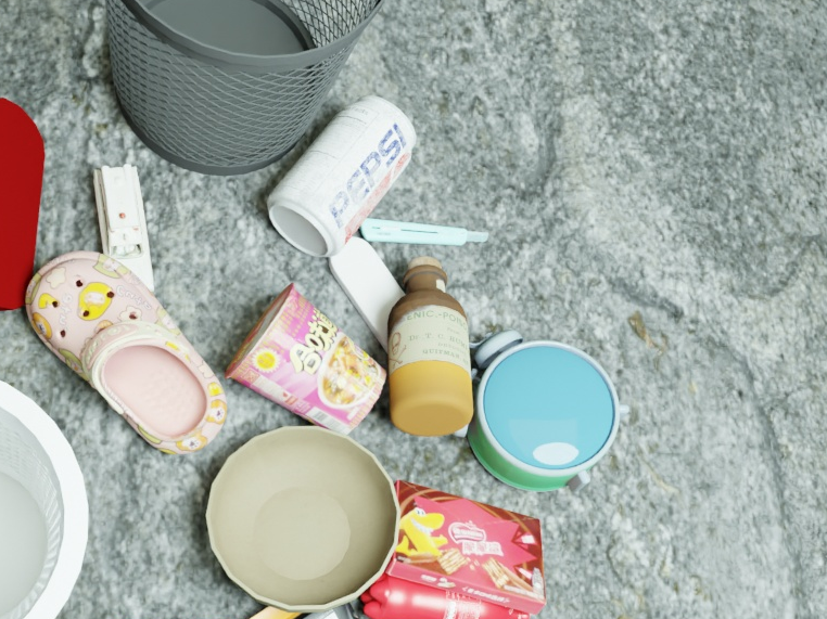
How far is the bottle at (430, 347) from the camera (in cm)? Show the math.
Opposite edges: (425, 256), (432, 436)
Real span ≈ 15.3 cm
Span in the image = √((432 − 425)² + (436 − 256)²) = 180 px
Focal length ≈ 1000 px
Depth = focal length × real span ÷ span in the image = 1000 × 15.3 ÷ 180 = 85.0 cm
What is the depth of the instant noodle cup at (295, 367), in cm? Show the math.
Opposite edges: (252, 327), (369, 411)
Real span ≈ 11.9 cm
Span in the image = √((369 − 252)² + (411 − 327)²) = 144 px
Depth = focal length × real span ÷ span in the image = 1000 × 11.9 ÷ 144 = 82.6 cm
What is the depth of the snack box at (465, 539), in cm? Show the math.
Opposite edges: (396, 481), (540, 610)
Real span ≈ 16.1 cm
Span in the image = √((540 − 396)² + (610 − 481)²) = 193 px
Depth = focal length × real span ÷ span in the image = 1000 × 16.1 ÷ 193 = 83.4 cm
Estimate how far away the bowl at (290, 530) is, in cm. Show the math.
Opposite edges: (204, 515), (400, 515)
Real span ≈ 15.7 cm
Span in the image = 400 − 204 = 196 px
Depth = focal length × real span ÷ span in the image = 1000 × 15.7 ÷ 196 = 80.1 cm
